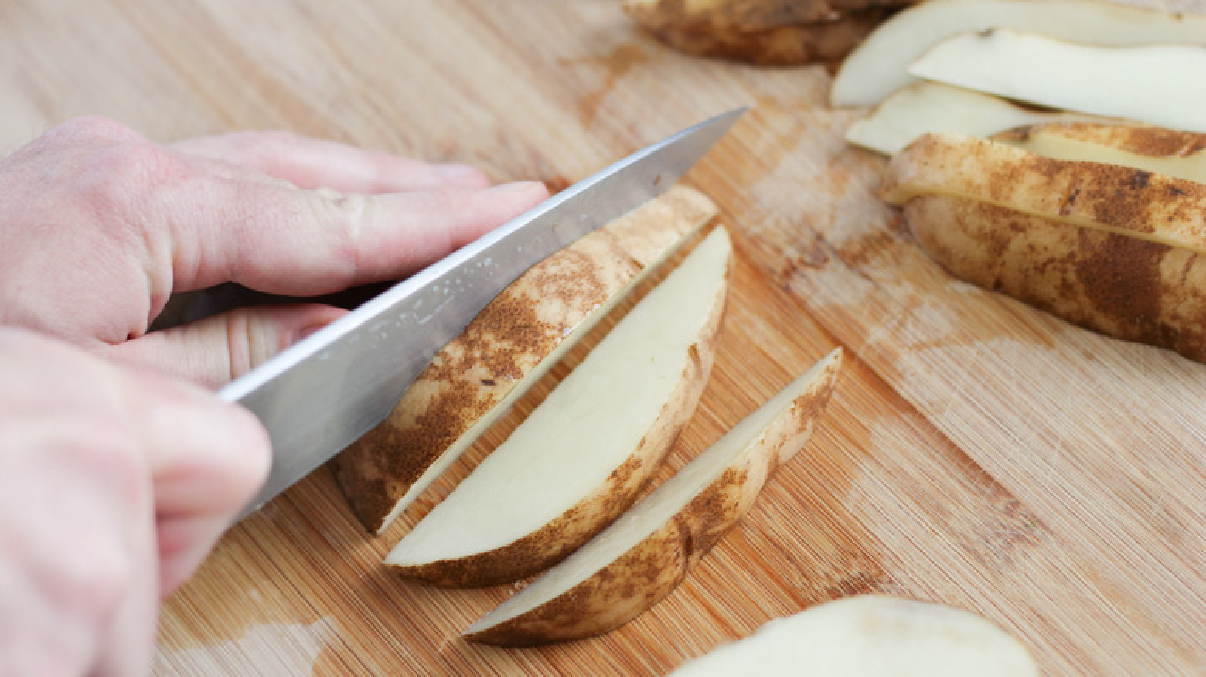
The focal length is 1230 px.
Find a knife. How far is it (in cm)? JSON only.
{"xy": [432, 312], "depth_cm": 28.9}
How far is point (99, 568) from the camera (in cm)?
19.6
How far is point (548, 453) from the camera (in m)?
0.30
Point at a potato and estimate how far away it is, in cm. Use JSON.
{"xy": [507, 353], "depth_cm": 29.1}
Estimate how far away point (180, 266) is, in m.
0.28
